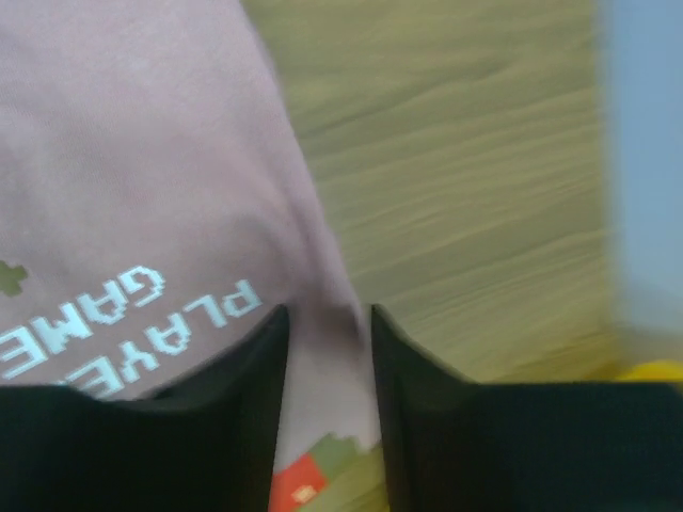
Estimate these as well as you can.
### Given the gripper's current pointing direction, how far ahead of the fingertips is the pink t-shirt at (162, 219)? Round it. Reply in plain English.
Projected onto the approach axis, the distance from the fingertips to the pink t-shirt at (162, 219) comes to 0.04 m.

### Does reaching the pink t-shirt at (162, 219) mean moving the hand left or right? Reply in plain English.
In the photo, the pink t-shirt at (162, 219) is found to the left of the gripper.

